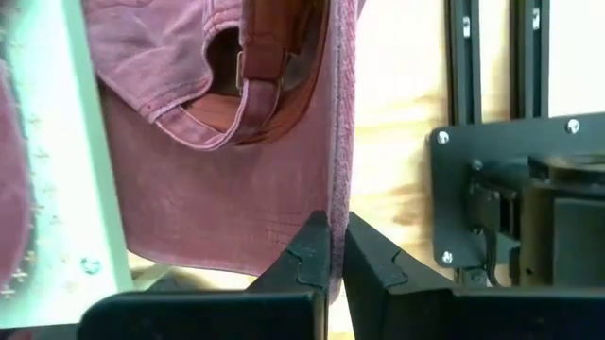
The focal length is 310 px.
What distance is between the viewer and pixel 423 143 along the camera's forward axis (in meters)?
0.275

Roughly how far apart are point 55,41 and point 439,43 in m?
0.267

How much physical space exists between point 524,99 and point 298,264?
279mm

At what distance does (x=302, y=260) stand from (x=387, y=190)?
0.227 m

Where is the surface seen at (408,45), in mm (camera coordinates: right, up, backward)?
(88, 109, -268)

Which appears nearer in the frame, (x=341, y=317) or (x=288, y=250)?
(x=288, y=250)

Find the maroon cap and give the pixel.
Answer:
(339, 179)

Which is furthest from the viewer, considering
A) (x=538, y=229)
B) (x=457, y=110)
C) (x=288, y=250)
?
(x=457, y=110)

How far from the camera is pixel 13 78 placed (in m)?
0.136

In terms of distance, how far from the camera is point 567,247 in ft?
0.437

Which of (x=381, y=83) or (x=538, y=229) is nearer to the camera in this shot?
(x=538, y=229)

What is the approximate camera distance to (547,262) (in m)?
0.140

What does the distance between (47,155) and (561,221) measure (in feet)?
0.777

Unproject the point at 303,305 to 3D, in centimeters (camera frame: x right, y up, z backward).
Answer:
(-0.1, -1.5, -3.5)

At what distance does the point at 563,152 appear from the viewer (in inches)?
10.18

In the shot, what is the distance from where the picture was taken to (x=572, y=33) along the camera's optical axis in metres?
0.258

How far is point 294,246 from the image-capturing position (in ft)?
0.250

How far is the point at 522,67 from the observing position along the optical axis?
25.5 cm
